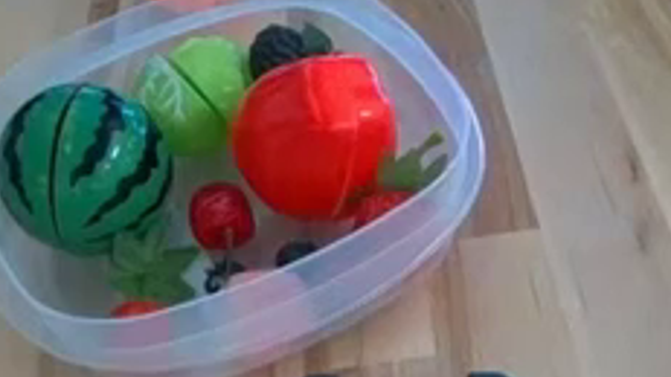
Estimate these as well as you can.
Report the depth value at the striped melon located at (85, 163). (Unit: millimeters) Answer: About 303 mm from the camera.
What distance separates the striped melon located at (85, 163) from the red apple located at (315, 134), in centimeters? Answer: Around 7.4 cm.
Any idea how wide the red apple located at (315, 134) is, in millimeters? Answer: 55 mm or so.
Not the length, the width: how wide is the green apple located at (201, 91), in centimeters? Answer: I'd estimate 4.0 cm.
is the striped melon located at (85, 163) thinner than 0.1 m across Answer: Yes.
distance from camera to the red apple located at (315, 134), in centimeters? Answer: 30.4 cm, roughly.
